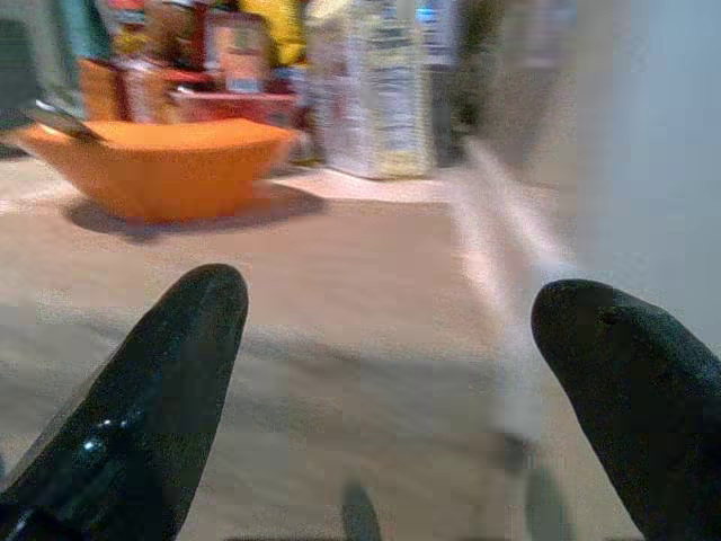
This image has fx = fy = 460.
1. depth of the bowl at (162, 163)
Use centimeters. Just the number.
24.7
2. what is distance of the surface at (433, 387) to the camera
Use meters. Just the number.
0.161
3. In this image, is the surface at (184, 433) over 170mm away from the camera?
No.
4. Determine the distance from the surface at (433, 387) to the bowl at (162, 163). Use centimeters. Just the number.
18.7
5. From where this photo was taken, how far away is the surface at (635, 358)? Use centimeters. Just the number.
6.9
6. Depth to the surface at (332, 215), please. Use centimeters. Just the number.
33.5
